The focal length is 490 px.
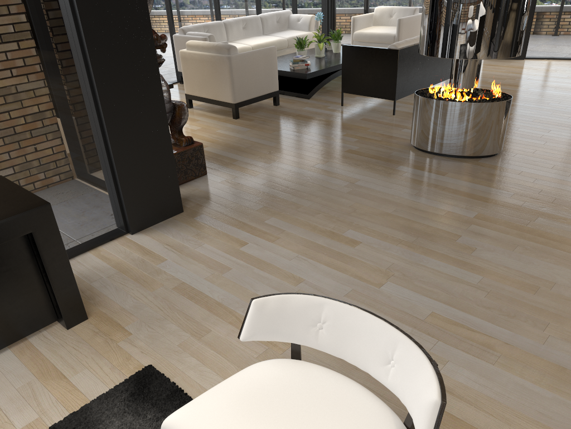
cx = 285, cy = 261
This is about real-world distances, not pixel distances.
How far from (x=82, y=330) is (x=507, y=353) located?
227 cm

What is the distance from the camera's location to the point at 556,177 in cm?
424

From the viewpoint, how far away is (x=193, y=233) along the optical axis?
3681 mm

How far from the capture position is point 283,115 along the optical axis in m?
6.26

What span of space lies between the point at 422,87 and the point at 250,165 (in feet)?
9.47

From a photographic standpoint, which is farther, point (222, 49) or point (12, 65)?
point (222, 49)

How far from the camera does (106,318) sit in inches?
112

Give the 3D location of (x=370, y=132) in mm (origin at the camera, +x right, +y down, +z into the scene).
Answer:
(955, -1454, 5530)

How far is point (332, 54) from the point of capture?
781 centimetres

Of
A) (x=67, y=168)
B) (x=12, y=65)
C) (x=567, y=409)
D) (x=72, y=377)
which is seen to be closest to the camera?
(x=567, y=409)

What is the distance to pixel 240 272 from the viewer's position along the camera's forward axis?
320cm

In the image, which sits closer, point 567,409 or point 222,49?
point 567,409

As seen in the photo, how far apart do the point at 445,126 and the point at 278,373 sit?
11.9 feet

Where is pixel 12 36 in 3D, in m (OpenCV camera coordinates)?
(-1.55, -1.28, 2.79)

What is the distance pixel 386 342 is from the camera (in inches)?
64.3

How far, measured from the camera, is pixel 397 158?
4803 mm

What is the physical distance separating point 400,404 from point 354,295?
0.84 metres

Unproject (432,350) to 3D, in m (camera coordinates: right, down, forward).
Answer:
(0.75, 0.45, 2.50)

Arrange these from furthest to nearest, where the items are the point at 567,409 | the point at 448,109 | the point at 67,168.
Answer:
1. the point at 448,109
2. the point at 67,168
3. the point at 567,409

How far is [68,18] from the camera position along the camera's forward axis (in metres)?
2.98

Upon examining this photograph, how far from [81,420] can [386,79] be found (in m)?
5.15

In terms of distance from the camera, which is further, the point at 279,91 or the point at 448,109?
the point at 279,91

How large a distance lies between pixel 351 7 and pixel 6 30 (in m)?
8.94
